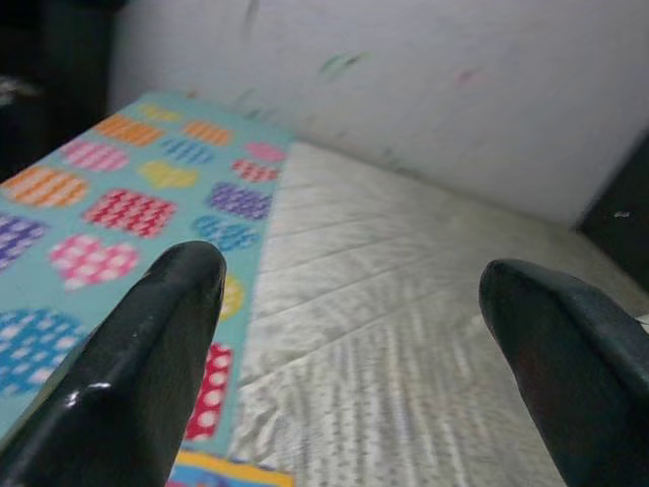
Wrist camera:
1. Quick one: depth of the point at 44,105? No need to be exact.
41 inches
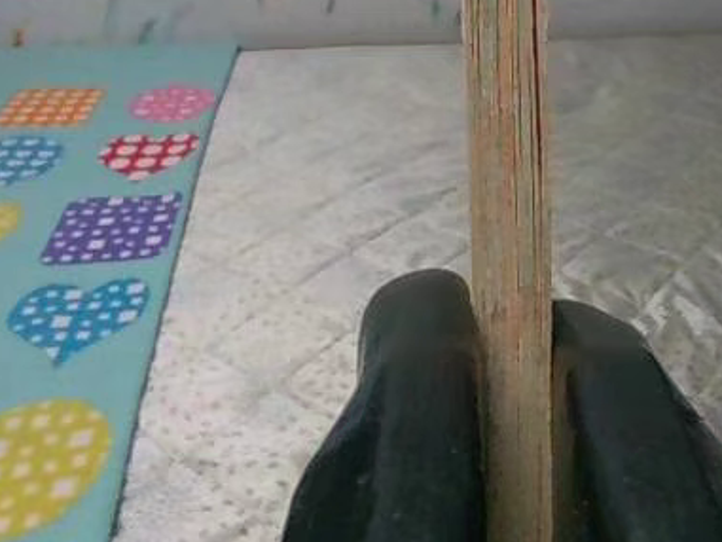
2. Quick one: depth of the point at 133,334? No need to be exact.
28 inches
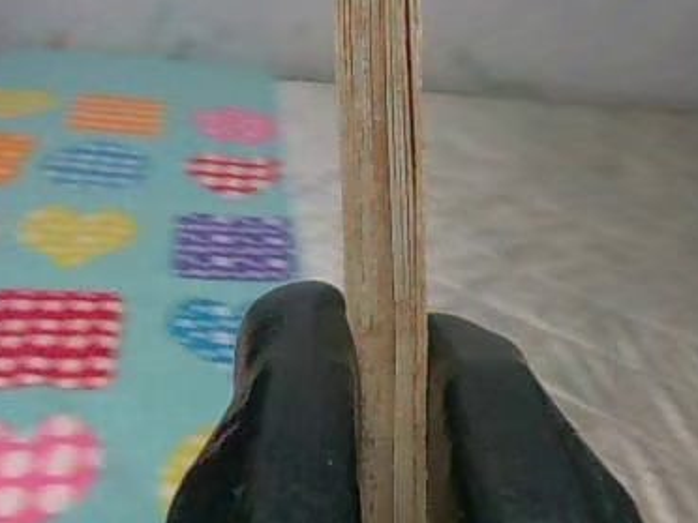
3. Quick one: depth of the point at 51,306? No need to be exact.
27 inches
